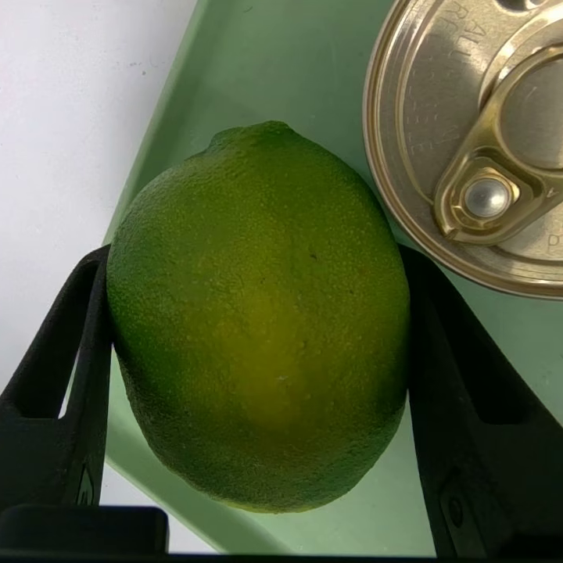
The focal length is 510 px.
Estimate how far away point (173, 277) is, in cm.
9.2
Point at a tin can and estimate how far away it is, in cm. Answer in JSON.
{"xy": [546, 141], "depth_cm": 8.2}
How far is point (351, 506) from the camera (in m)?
0.153
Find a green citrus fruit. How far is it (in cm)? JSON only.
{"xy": [257, 312], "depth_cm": 8.6}
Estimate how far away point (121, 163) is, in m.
0.157
